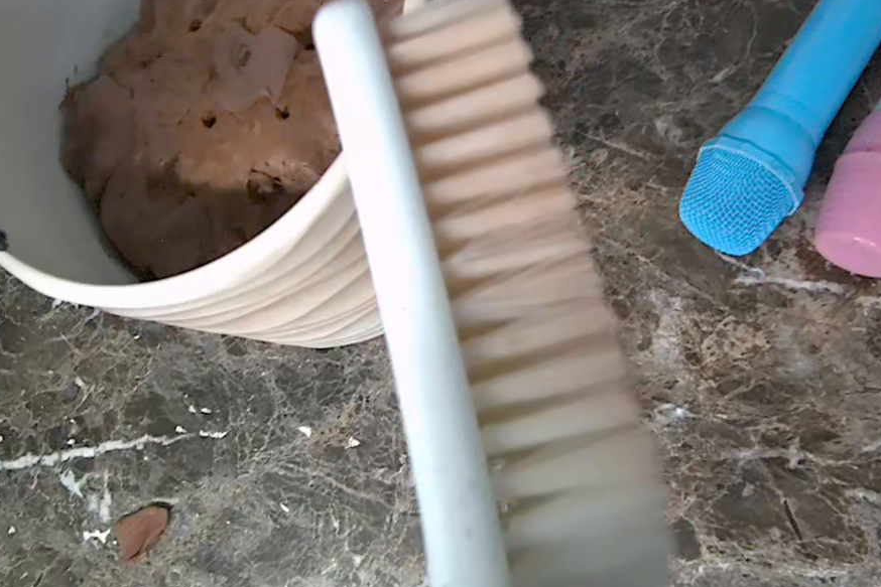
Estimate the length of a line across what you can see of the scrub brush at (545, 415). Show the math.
Actual span: about 3.0 cm
Opposite edges: (405, 435), (636, 403)
Span in pixels = sqrt((636 - 405)^2 + (435 - 403)^2) = 233 px
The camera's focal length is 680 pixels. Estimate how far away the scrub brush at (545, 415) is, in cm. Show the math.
Distance = focal length * actual span / span in pixels = 680 * 3.0 / 233 = 8.8 cm
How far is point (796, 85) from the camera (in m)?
0.306
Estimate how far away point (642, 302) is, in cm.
34.4
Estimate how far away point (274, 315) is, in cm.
25.4
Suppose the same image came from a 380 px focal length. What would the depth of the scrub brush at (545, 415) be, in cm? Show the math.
Distance = focal length * actual span / span in pixels = 380 * 3.0 / 233 = 4.9 cm
